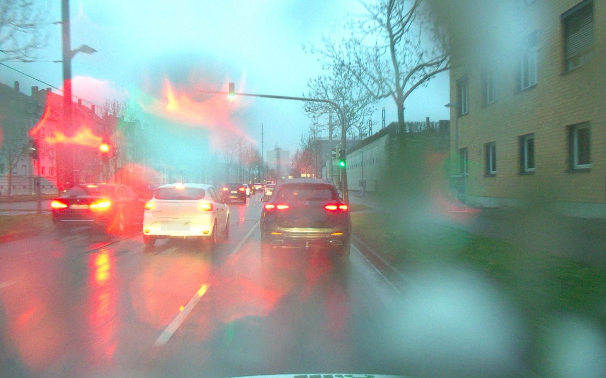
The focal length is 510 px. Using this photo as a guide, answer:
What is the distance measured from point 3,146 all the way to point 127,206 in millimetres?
73322

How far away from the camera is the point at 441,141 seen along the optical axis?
48418 mm

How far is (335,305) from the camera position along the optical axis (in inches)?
368

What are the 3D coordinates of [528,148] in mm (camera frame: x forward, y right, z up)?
(21515, 9294, 1524)

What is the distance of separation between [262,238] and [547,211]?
14.1m

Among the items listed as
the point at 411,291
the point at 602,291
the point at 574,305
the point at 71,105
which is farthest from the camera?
the point at 71,105

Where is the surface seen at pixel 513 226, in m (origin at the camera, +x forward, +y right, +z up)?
(14.98, 6.04, -1.13)

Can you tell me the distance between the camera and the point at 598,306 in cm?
529

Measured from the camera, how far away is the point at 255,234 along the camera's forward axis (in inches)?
376

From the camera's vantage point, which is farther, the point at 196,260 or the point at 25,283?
the point at 196,260

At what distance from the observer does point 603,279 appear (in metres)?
6.78

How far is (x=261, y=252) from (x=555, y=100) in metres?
14.1

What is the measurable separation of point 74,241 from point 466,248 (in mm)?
10558

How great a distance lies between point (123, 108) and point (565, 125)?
51.1 meters

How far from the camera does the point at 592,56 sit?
16734 millimetres

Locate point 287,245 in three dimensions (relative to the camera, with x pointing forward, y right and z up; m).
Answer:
(9.44, -0.39, -1.06)

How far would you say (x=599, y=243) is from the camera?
10.6 metres

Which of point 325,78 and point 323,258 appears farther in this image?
point 325,78

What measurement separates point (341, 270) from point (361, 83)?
9.08 meters

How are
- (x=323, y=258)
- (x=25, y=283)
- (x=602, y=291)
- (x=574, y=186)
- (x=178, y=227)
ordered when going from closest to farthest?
(x=602, y=291) → (x=25, y=283) → (x=323, y=258) → (x=178, y=227) → (x=574, y=186)

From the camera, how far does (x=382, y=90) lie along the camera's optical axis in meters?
16.0

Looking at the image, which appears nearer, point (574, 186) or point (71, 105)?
point (574, 186)

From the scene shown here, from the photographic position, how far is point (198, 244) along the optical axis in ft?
38.3
